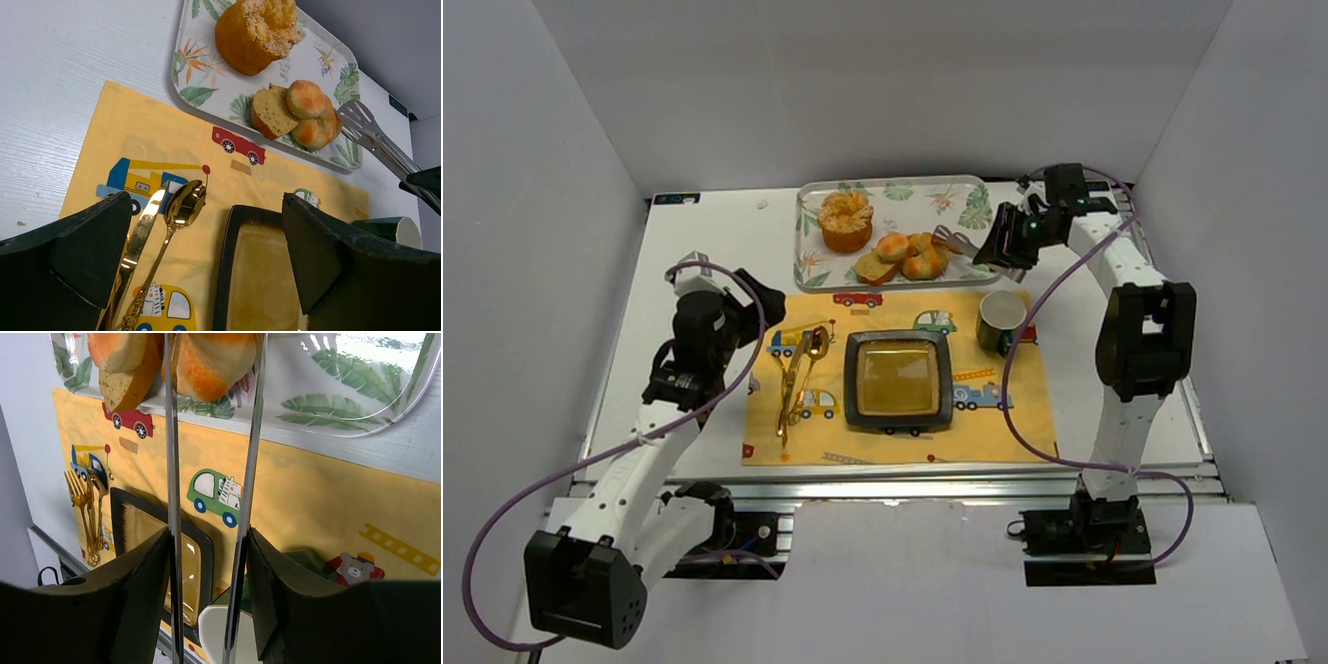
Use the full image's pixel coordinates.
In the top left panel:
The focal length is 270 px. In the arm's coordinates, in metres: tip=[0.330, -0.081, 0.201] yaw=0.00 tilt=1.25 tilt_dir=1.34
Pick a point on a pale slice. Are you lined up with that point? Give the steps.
Pale slice: pixel (271, 110)
Where the gripper would land if lowered vertically: (115, 223)
Error right in the image ~ 0.199 m
Error up in the image ~ 0.177 m
Image right, in the arm's axes = (cos(yaw), sin(yaw)) = (cos(0.00), sin(0.00)) = (1.000, 0.000)
Image up, in the arm's axes = (-sin(yaw), cos(yaw)) = (0.000, 1.000)
Move = error right * image right + error up * image up = 0.199 * (1.000, 0.000) + 0.177 * (0.000, 1.000) = (0.199, 0.177) m
Goal = tip + move = (0.330, -0.081) + (0.199, 0.177) = (0.529, 0.096) m
Distance to move = sqrt(0.199**2 + 0.177**2) = 0.266 m
Lined up (within 0.02 m)? 0.266 >= 0.02, so no
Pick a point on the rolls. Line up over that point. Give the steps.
Rolls: pixel (307, 101)
Where the gripper would land if lowered vertically: (115, 223)
Error right in the image ~ 0.236 m
Error up in the image ~ 0.187 m
Image right, in the arm's axes = (cos(yaw), sin(yaw)) = (cos(0.00), sin(0.00)) = (1.000, 0.000)
Image up, in the arm's axes = (-sin(yaw), cos(yaw)) = (0.000, 1.000)
Move = error right * image right + error up * image up = 0.236 * (1.000, 0.000) + 0.187 * (0.000, 1.000) = (0.236, 0.187) m
Goal = tip + move = (0.330, -0.081) + (0.236, 0.187) = (0.566, 0.106) m
Distance to move = sqrt(0.236**2 + 0.187**2) = 0.301 m
Lined up already (within 0.02 m)? 0.301 >= 0.02, so no
